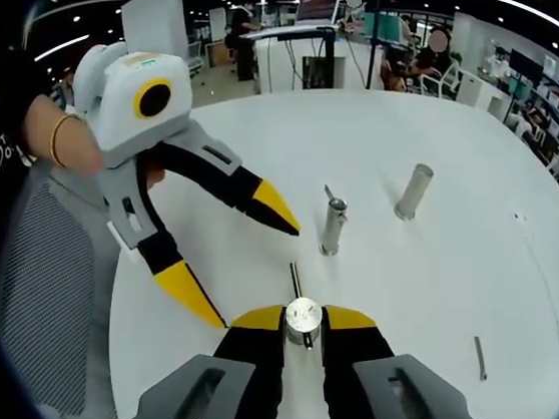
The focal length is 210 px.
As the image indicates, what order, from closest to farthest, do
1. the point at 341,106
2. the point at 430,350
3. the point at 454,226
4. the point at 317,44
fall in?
the point at 430,350 < the point at 454,226 < the point at 341,106 < the point at 317,44

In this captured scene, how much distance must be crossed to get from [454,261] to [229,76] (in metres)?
4.348

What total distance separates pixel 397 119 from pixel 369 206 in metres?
0.273

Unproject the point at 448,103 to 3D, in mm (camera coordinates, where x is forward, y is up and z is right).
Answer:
(484, 368, 566)

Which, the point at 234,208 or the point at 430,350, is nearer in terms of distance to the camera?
the point at 430,350

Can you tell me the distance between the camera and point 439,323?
0.129 meters

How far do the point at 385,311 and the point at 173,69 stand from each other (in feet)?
0.763

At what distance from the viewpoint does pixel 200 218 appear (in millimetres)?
231

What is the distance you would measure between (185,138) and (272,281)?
0.138 meters

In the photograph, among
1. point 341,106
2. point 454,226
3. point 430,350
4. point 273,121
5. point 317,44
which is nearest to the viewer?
point 430,350

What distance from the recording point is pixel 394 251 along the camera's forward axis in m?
0.185

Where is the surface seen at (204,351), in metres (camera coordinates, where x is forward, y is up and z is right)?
(0.138, -0.116, -0.063)

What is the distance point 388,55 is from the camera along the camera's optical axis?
1543 mm

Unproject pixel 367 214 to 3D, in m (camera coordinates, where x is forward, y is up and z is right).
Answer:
(0.217, -0.005, 0.095)

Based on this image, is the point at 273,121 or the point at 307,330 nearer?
the point at 307,330

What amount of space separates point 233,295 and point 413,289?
162 millimetres

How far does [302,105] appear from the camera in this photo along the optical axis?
412 millimetres

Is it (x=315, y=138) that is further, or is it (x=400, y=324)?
(x=315, y=138)

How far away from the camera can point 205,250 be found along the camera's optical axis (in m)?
0.203

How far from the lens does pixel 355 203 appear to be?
0.744ft

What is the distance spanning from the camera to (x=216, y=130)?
36.4cm

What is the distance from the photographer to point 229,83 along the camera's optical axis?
10.140ft

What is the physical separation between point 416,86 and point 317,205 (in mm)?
2228
